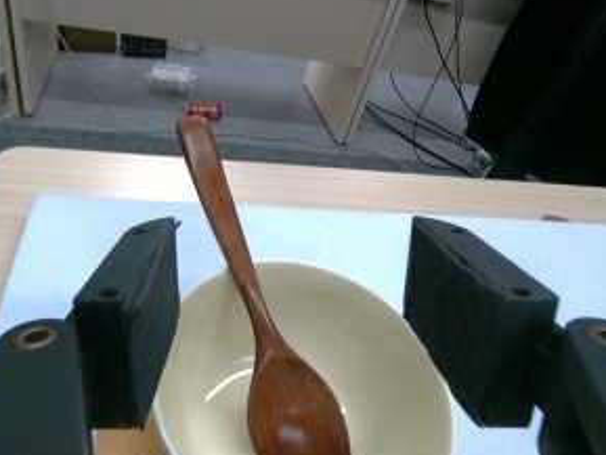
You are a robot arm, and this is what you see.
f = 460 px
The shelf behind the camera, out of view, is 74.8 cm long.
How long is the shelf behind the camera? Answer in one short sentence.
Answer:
The shelf is 74.8 cm long.
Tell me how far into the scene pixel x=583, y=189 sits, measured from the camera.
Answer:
59.0 cm
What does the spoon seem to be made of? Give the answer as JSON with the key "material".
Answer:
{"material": "wood"}
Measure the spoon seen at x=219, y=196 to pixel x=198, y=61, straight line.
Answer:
215.4 cm
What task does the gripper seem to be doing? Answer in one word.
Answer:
Grasping
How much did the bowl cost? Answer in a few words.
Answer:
Can't tell from the photo.
